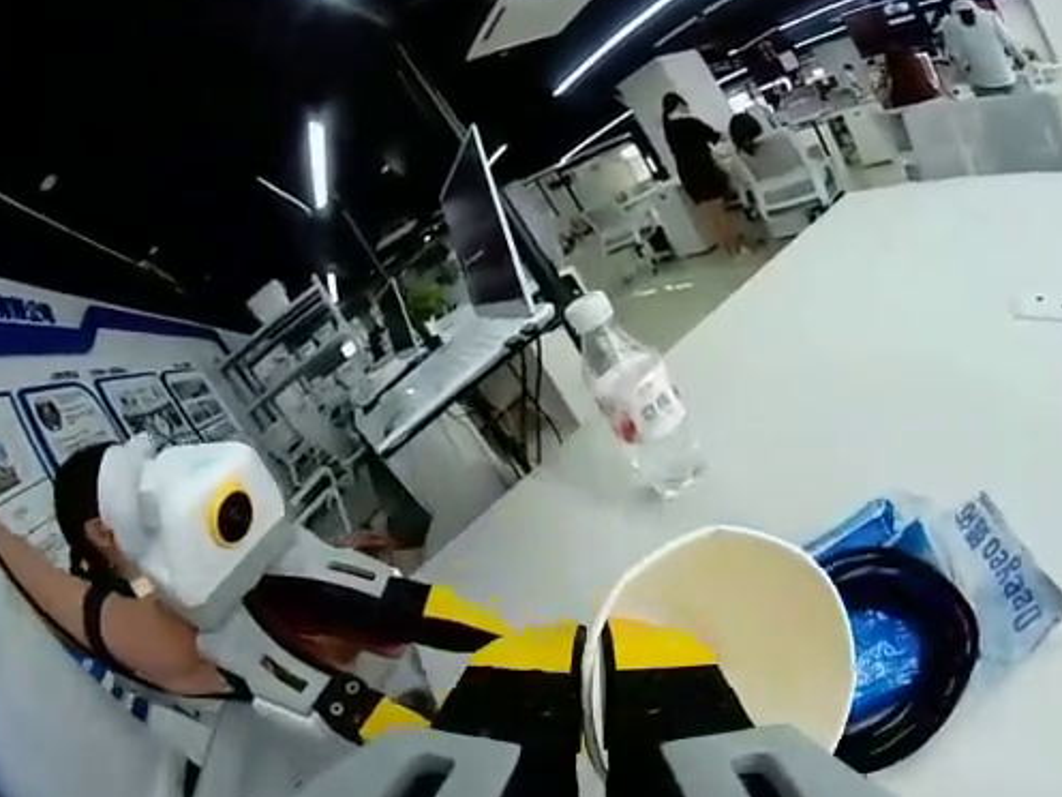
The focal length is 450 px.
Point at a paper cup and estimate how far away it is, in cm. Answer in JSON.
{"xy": [737, 585], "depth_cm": 11.4}
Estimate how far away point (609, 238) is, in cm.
470.7
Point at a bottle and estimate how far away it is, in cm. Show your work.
Pixel: (628, 378)
Edge pixels: (603, 408), (666, 377)
Size in pixels = √((666 - 603)² + (408 - 377)²) = 70 px
True size ≈ 5.2 cm
Depth = focal length · true size / size in pixels = 450 · 5.2 / 70 = 33.4 cm
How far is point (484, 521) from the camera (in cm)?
50.7
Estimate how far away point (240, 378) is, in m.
3.97
